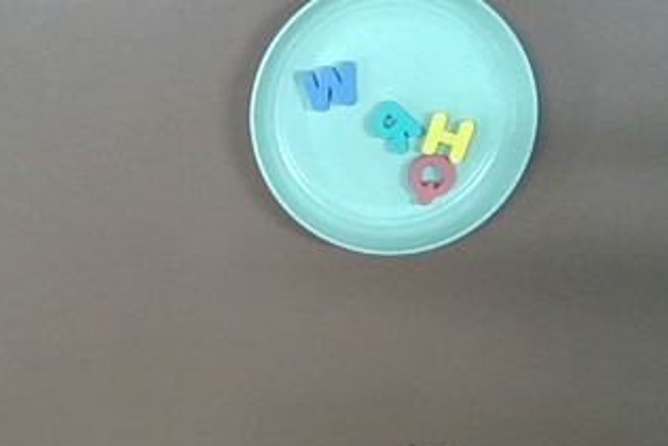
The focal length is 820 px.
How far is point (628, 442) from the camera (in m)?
0.635
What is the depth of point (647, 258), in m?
0.606
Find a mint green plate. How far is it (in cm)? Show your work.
Position in the image: (430, 51)
Opposite edges: (292, 216), (495, 12)
Span in pixels = sqrt((495 - 292)^2 + (216 - 12)^2) = 288 px
Real span ≈ 20.0 cm
Distance from the camera = focal length * real span / span in pixels = 820 * 20.0 / 288 = 56.9 cm
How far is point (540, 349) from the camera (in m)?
0.627
